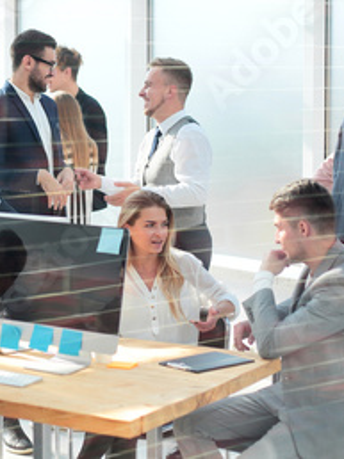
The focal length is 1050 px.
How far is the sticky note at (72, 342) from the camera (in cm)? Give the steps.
Endpoints: (73, 330), (68, 355)
Actual span ≈ 5.1 cm
Span in pixels = √((73 − 68)² + (355 − 330)²) = 25 px
Distance from the camera = focal length × actual span ÷ span in pixels = 1050 × 5.1 ÷ 25 = 214.2 cm
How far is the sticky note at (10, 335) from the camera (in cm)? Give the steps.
Endpoints: (10, 324), (10, 349)
Actual span ≈ 5.2 cm
Span in pixels = 349 − 324 = 25 px
Distance from the camera = focal length × actual span ÷ span in pixels = 1050 × 5.2 ÷ 25 = 218.4 cm
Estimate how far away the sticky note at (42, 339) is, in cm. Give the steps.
Endpoints: (44, 325), (37, 350)
Actual span ≈ 5.1 cm
Span in pixels = √((44 − 37)² + (350 − 325)²) = 26 px
Distance from the camera = focal length × actual span ÷ span in pixels = 1050 × 5.1 ÷ 26 = 206.0 cm
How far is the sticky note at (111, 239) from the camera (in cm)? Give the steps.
Endpoints: (112, 228), (107, 254)
Actual span ≈ 5.2 cm
Span in pixels = √((112 − 107)² + (254 − 228)²) = 26 px
Distance from the camera = focal length × actual span ÷ span in pixels = 1050 × 5.2 ÷ 26 = 210.0 cm
